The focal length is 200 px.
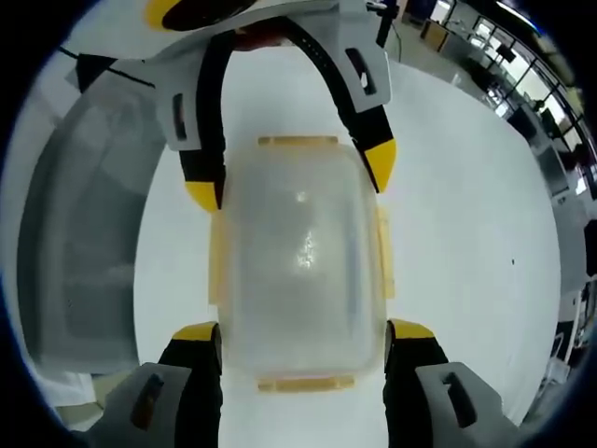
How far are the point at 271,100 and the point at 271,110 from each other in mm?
26

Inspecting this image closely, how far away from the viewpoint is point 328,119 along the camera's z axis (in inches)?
9.32

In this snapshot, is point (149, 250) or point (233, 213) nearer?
point (233, 213)

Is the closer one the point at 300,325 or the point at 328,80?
the point at 328,80

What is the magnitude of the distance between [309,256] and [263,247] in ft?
0.125

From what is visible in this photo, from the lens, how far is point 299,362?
0.451 ft

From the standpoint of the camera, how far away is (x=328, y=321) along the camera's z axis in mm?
148

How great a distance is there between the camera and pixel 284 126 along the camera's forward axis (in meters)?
0.231

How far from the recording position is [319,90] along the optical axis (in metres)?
0.256

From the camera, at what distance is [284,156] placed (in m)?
0.172

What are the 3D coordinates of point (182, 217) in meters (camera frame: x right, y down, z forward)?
(-0.134, -0.013, 0.195)

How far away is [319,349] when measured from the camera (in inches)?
5.56

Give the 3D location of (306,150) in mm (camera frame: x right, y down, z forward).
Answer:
(5, -73, 174)

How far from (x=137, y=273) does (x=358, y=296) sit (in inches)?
9.79

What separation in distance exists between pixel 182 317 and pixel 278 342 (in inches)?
4.36

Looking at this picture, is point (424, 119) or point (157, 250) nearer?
point (157, 250)

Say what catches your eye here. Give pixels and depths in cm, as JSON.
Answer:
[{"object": "container", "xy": [298, 261], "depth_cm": 15.9}]

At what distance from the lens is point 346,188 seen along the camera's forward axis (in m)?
0.172
